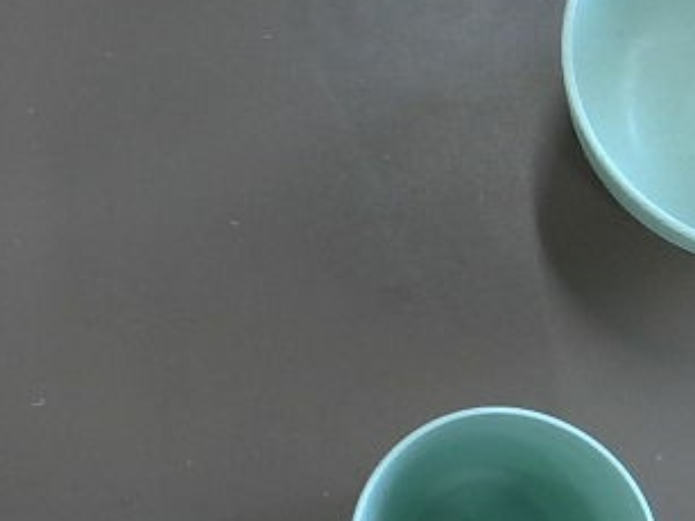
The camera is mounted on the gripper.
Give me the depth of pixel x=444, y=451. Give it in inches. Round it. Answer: About 12 inches
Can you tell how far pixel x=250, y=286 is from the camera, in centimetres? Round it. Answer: About 36 centimetres
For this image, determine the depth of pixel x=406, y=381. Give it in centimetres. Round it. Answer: About 35 centimetres
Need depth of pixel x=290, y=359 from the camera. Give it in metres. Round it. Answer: About 0.36 metres
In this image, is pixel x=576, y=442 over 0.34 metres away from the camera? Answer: No
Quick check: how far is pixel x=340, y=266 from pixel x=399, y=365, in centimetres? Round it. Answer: About 4 centimetres
